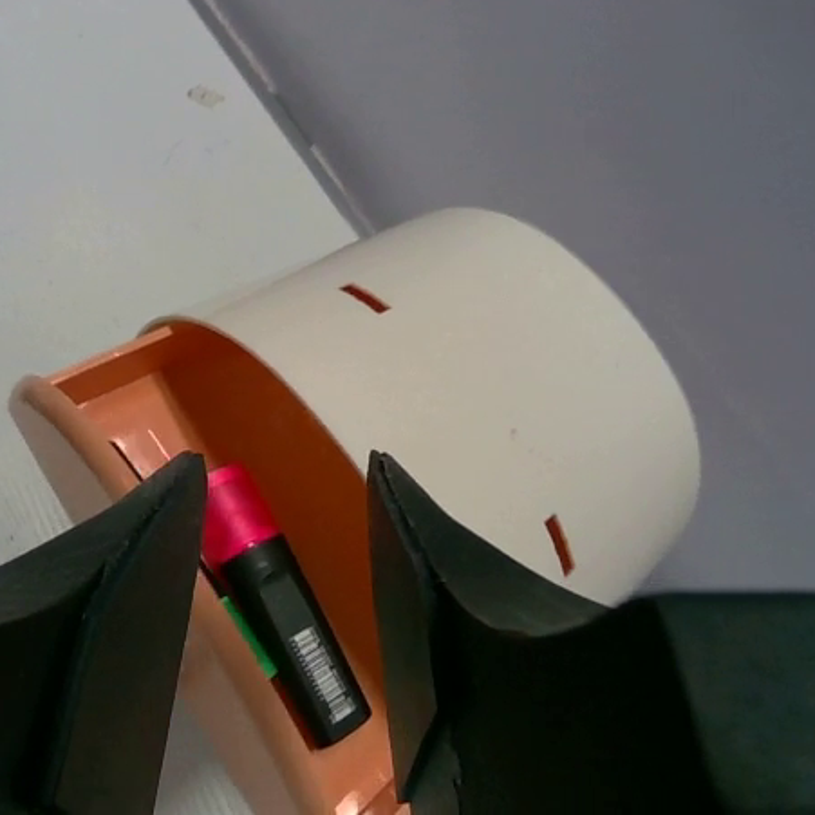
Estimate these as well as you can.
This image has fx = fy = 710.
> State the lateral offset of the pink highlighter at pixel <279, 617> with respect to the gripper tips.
left 0.006m
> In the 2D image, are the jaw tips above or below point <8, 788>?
above
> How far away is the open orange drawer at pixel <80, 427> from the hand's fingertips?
0.094m
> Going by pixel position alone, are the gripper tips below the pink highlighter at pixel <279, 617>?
no
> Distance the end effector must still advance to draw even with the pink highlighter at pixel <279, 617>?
0.014m
